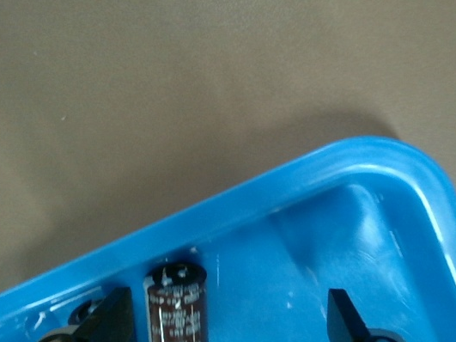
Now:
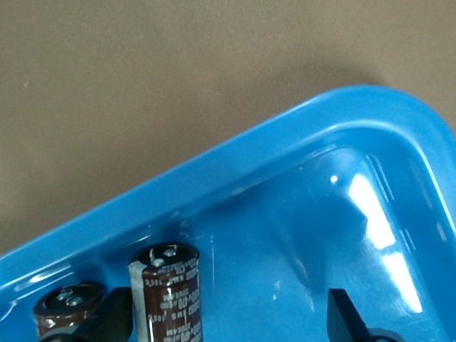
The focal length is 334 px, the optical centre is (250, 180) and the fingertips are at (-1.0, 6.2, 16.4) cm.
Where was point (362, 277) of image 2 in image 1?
[363, 284]
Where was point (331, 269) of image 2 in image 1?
[334, 278]
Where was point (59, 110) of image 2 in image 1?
[92, 141]
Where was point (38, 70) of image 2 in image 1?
[74, 105]
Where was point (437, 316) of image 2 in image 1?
[428, 317]
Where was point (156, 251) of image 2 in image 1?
[168, 270]
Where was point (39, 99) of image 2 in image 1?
[74, 131]
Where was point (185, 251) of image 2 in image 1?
[195, 272]
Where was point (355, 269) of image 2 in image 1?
[357, 276]
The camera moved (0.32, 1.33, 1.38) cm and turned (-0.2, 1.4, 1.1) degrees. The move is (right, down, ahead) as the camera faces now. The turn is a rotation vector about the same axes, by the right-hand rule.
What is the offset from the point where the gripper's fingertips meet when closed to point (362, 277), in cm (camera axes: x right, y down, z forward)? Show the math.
Match in image 1: (363, 284)
Lens distortion: small
Corrected for the turn = (363, 284) rotated by (0.2, -1.4, -1.1) degrees = (356, 280)
Disparity in x = 356 - 362 = -6 px, too small to triangulate
Estimated depth ≈ 15.3 cm
Right of the camera = (x - centre x) · depth / focal length = (362 - 250) · 15.3 / 334 = 5.1 cm
Down from the camera = (y - centre y) · depth / focal length = (277 - 180) · 15.3 / 334 = 4.4 cm
From the fingertips = (right, down, depth) - fingertips = (5.1, 4.4, 15.3) - (-1.0, 6.2, 16.4) = (6.1, -1.8, -1.1) cm
Between the fingers? no
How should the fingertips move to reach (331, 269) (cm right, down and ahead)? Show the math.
Match in image 1: (334, 278)
Lens distortion: small
Corrected for the turn = (334, 278) rotated by (0.2, -1.4, -1.1) degrees = (327, 275)
Disparity in y = 275 - 269 = 6 px, too small to triangulate
Estimated depth ≈ 15.4 cm
Right of the camera = (x - centre x) · depth / focal length = (331 - 250) · 15.4 / 334 = 3.7 cm
Down from the camera = (y - centre y) · depth / focal length = (269 - 180) · 15.4 / 334 = 4.1 cm
From the fingertips = (right, down, depth) - fingertips = (3.7, 4.1, 15.4) - (-1.0, 6.2, 16.4) = (4.7, -2.1, -1.0) cm
Between the fingers? no
